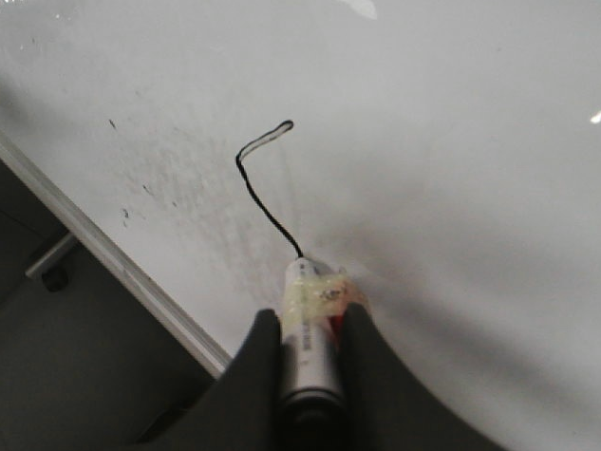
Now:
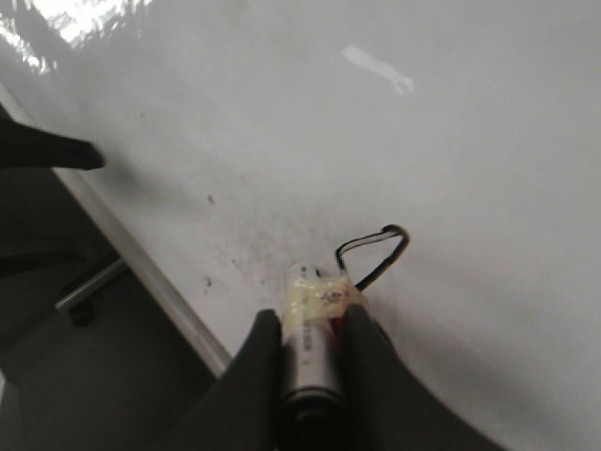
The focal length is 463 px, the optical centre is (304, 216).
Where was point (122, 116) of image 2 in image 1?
[13, 45]
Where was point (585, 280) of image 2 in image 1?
[468, 146]
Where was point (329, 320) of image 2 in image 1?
on the gripper
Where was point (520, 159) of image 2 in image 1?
[396, 22]
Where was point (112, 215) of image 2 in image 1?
[25, 157]
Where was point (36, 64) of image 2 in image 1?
out of view
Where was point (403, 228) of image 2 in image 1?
[295, 121]
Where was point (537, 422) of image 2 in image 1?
[437, 302]
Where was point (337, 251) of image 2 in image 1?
[237, 157]
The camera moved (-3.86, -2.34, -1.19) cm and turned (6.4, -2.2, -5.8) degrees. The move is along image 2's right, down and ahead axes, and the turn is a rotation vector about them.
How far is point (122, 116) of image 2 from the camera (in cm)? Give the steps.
In image 1: (13, 45)
Lens distortion: small
Corrected for the turn = (13, 45) rotated by (-6.4, 2.2, 5.8) degrees = (62, 79)
Parallax in x = 62 − 122 = -60 px
Pixels from centre = 62 − 304 = -242 px
Depth = (focal length × move right − pixels from centre × move ahead) / parallax = (463 × (-3.86) − (-242) × (-1.19)) / (-60) = (-1787.18 − 287.98) / (-60) = -2075.16 / (-60) = 34.6 cm
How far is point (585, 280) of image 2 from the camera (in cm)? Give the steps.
In image 1: (468, 146)
Lens distortion: small
Corrected for the turn = (468, 146) rotated by (-6.4, 2.2, 5.8) degrees = (490, 215)
Parallax in x = 490 − 585 = -95 px
Pixels from centre = 490 − 304 = 186 px
Depth = (focal length × move right − pixels from centre × move ahead) / parallax = (463 × (-3.86) − 186 × (-1.19)) / (-95) = (-1787.18 − (-221.34)) / (-95) = -1565.84 / (-95) = 16.5 cm
